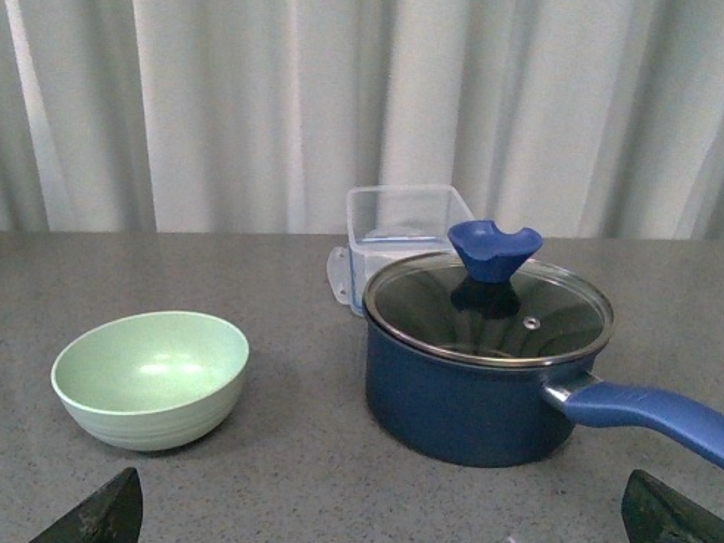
How far away does the green bowl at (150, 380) sit from the point where this was shot? Tell me briefly.
Answer: Approximately 46.3 cm.
What lateral offset do the fingertips have to make up to be aligned with the green bowl? Tell me briefly.
Answer: 14.5 cm to the left, approximately.
